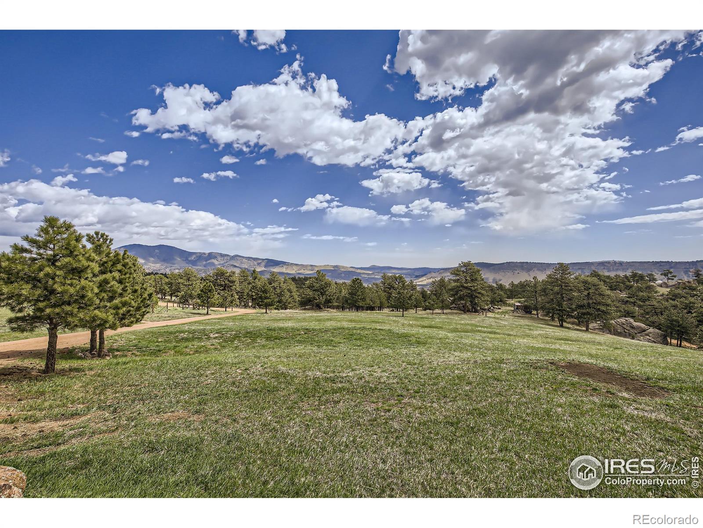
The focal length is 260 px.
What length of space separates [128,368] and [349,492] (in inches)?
794

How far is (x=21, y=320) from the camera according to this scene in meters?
16.2

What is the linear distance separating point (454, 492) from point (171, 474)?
8.08 m

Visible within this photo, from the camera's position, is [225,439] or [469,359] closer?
[225,439]

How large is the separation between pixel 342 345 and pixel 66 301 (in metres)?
22.5

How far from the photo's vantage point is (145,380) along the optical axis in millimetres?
16562

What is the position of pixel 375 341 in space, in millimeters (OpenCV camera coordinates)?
(2981, 9428, 31953)

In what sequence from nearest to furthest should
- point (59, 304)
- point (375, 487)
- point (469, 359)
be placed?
point (375, 487) < point (59, 304) < point (469, 359)

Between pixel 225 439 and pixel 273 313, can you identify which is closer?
pixel 225 439

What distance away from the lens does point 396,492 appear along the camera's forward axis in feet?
23.5

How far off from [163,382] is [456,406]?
17.4m

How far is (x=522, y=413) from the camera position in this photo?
12258 mm

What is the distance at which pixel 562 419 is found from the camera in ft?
37.9

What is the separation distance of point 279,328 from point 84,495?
33.6m

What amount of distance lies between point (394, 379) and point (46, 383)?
2117 centimetres

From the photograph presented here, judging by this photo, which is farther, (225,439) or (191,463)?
(225,439)

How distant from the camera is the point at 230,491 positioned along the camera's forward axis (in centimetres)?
699

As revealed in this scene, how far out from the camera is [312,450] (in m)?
9.03

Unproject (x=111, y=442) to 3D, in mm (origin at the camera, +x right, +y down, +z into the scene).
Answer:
(-8469, 6311, 9234)

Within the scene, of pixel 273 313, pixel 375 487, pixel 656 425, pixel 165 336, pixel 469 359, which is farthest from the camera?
pixel 273 313

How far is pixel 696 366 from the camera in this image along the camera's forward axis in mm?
21734

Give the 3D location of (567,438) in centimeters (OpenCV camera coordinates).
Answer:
(824, 663, 997)

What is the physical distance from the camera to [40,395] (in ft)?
45.3
